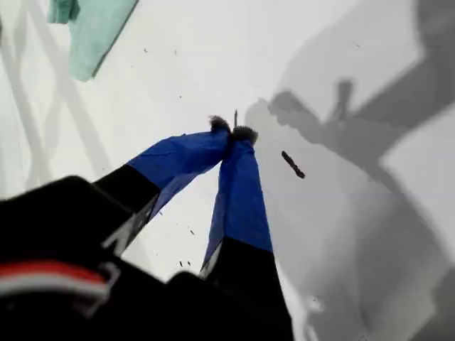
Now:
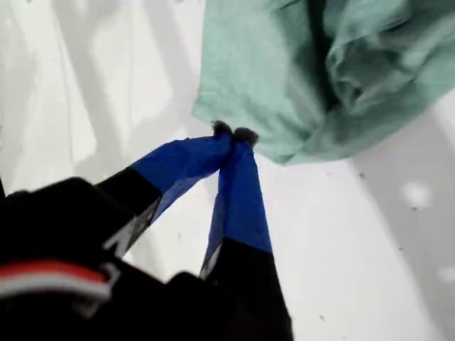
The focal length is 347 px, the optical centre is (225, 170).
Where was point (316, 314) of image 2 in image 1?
[157, 223]
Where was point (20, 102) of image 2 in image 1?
out of view
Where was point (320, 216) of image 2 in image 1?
[137, 109]
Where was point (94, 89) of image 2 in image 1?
[23, 103]
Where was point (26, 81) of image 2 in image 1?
out of view
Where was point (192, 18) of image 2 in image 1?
out of view
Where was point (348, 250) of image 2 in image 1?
[158, 131]
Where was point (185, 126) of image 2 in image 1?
[64, 93]
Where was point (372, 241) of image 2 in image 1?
[168, 109]
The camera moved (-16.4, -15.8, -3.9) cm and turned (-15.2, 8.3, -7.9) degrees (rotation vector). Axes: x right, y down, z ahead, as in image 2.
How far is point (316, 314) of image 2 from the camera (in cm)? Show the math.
In image 1: (157, 223)
Lens distortion: small
Corrected for the turn = (157, 223) rotated by (15.2, -8.3, 7.9) degrees = (102, 117)
Parallax in x = 102 - 316 = -214 px
Pixels from centre = 102 - 225 = -123 px
Depth = (focal length * move right - pixels from centre * move ahead) / parallax = (347 * (-16.4) - (-123) * (-3.9)) / (-214) = (-5690.8 - 479.7) / (-214) = -6170.5 / (-214) = 28.8 cm
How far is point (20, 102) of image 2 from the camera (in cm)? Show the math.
In image 1: out of view, so can't triangulate
Depth by eye: about 60.1 cm
